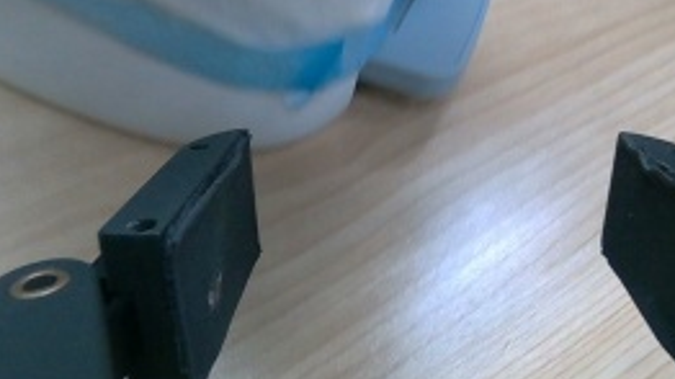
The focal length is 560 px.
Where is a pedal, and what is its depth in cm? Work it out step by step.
Pixel: (431, 29)
Edge pixels: (403, 18), (468, 59)
Span in pixels = √((468 - 403)² + (59 - 18)²) = 77 px
Real span ≈ 2.9 cm
Distance = focal length · real span / span in pixels = 560 · 2.9 / 77 = 21.1 cm
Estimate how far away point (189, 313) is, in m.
0.074
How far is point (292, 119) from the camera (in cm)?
18.4
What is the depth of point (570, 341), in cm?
17.3
